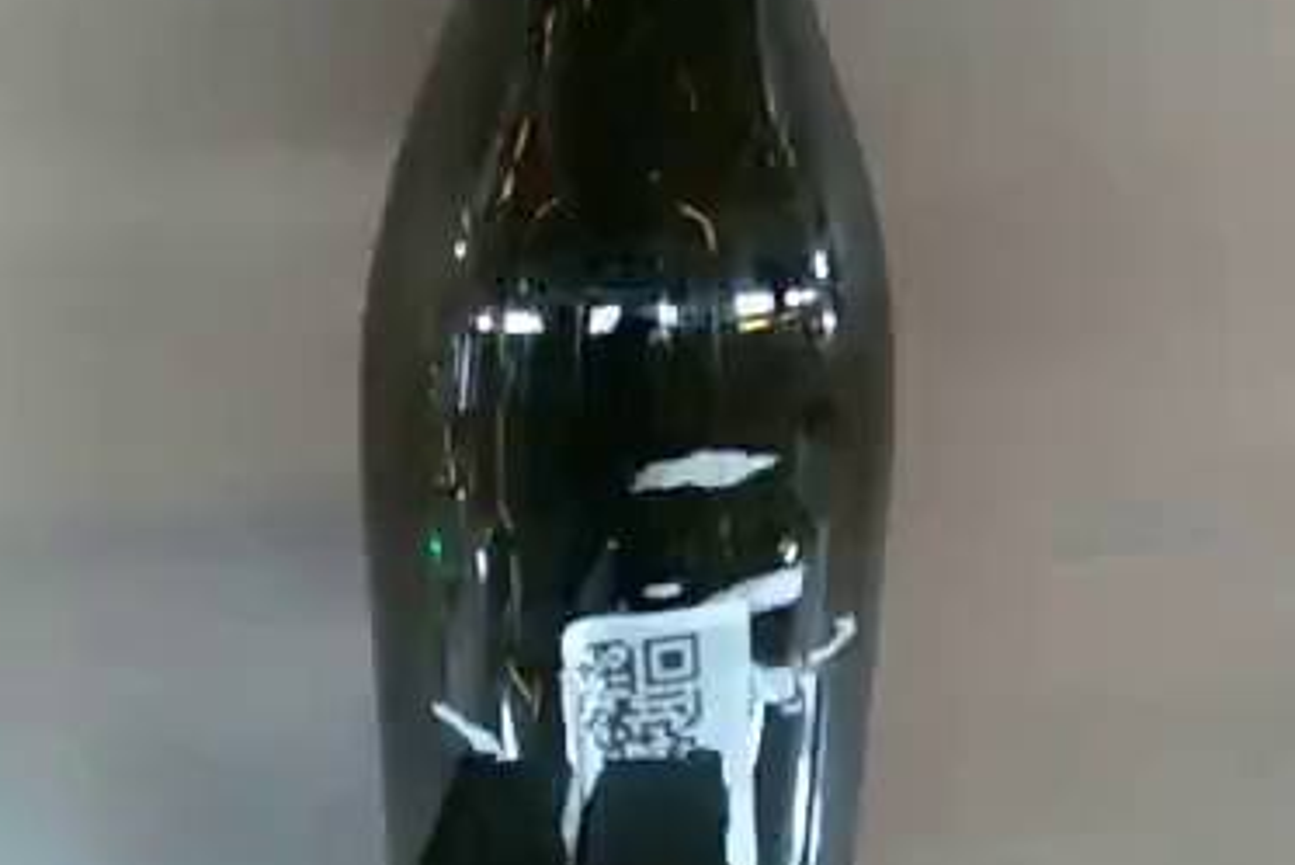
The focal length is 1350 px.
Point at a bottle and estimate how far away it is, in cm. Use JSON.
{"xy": [630, 345], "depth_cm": 18.6}
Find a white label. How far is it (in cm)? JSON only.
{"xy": [657, 686], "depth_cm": 19.0}
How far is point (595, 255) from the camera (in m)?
0.187
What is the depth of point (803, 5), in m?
0.213
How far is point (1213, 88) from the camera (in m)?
0.252
